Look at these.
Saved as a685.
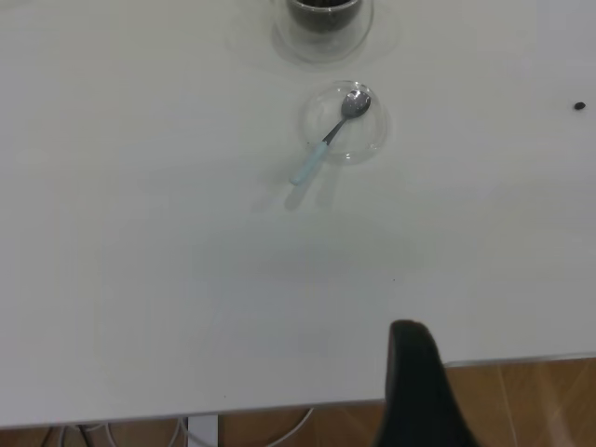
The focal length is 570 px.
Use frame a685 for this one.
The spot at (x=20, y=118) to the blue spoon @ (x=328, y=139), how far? 305 millimeters
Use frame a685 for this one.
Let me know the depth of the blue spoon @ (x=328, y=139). 550 millimeters
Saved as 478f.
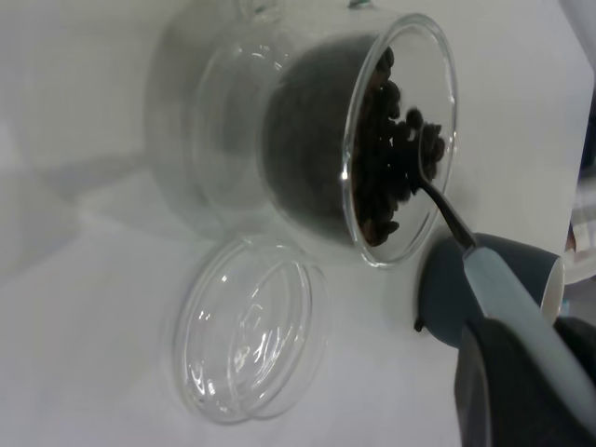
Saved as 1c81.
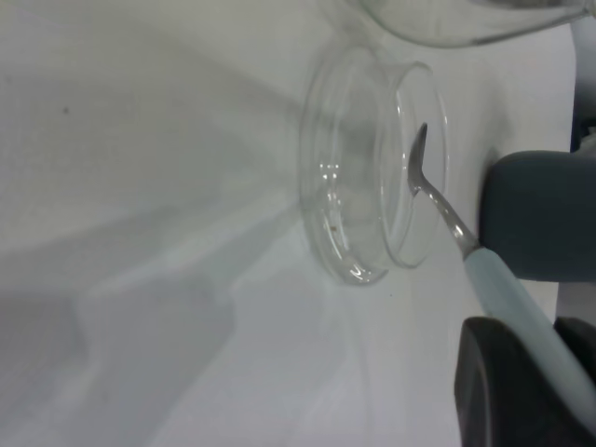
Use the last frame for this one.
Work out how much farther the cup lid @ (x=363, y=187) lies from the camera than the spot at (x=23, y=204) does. 128 millimeters
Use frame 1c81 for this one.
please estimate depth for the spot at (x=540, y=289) 748 millimeters
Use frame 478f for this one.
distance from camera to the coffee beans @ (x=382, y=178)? 205 millimeters
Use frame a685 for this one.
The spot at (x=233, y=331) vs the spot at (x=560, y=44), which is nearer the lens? The spot at (x=233, y=331)
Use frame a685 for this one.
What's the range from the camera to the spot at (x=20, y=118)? 568 millimeters
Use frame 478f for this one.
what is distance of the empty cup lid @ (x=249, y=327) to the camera 284 millimeters
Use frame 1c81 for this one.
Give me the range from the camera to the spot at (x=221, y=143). 156 millimeters
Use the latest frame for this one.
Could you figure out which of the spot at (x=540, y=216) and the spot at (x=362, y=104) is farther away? The spot at (x=540, y=216)
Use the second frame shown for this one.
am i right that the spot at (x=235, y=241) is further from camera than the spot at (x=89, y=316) Yes
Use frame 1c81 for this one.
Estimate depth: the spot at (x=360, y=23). 222 millimeters
